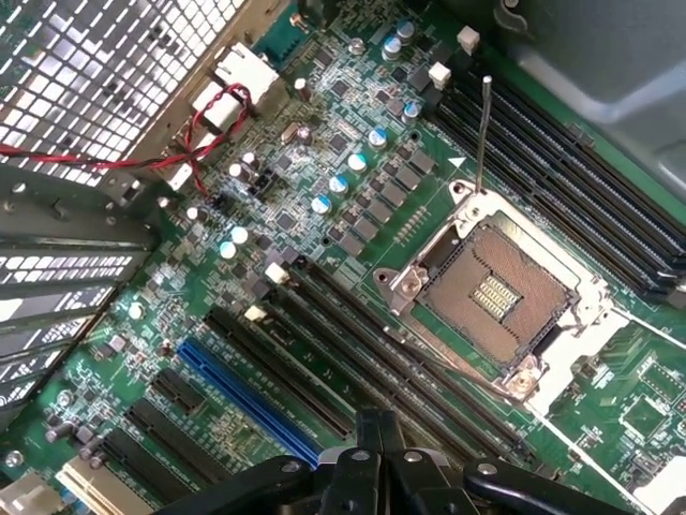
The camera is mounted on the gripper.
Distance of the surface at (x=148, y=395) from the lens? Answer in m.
roughly 0.214 m
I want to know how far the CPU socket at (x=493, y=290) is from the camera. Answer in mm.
roughly 205 mm
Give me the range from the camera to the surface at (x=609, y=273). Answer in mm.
roughly 202 mm
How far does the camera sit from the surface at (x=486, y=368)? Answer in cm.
roughly 20.6 cm
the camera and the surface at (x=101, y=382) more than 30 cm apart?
no
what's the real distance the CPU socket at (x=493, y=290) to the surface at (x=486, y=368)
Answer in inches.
roughly 1.5 in
